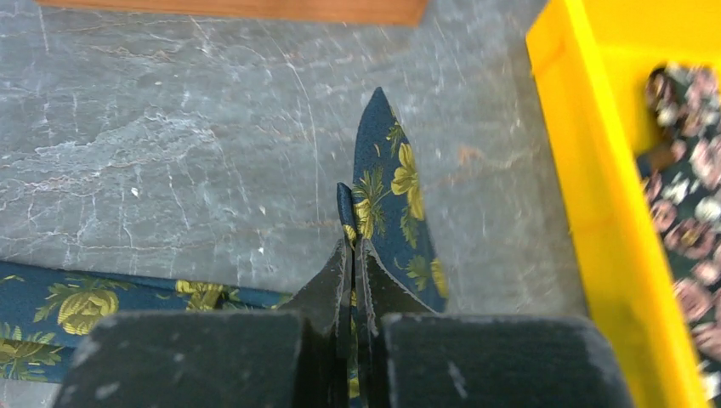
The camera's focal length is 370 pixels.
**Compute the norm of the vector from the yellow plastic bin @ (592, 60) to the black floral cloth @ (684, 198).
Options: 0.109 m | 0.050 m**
0.109 m

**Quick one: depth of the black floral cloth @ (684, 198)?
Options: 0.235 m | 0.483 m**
0.235 m

